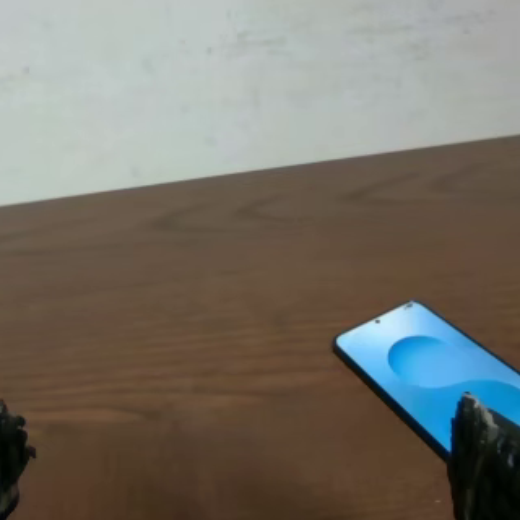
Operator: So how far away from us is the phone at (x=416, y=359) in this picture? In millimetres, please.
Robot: The phone at (x=416, y=359) sits about 326 millimeters away.
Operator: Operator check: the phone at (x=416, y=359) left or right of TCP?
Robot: Going by the photo, right.
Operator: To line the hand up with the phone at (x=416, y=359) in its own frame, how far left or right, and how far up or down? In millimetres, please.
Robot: Shift 109 millimeters to the right and 133 millimeters down.
